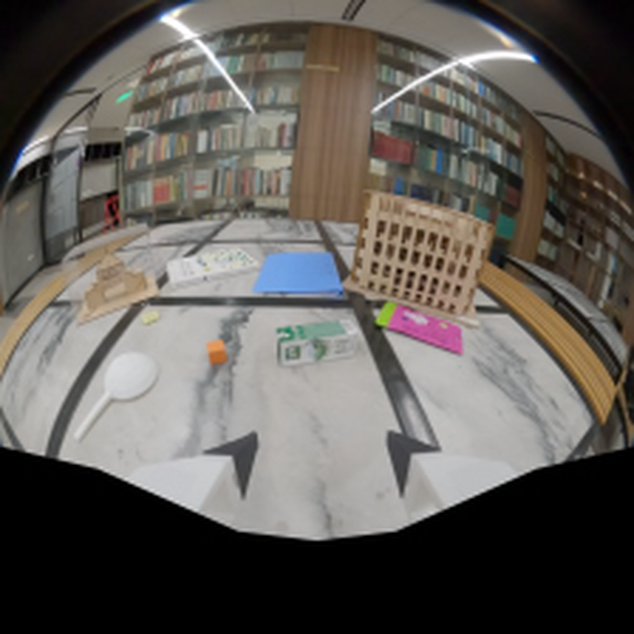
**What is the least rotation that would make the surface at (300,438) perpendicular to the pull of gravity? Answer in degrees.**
About 0 deg

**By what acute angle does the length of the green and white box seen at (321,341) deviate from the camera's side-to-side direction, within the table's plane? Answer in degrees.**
About 18 deg

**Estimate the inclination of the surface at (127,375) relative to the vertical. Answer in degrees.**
About 84 deg

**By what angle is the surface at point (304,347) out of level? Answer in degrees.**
About 88 deg

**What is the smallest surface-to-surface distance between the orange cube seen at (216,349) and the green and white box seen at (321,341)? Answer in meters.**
About 0.09 meters

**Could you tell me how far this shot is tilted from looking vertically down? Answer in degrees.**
About 59 deg

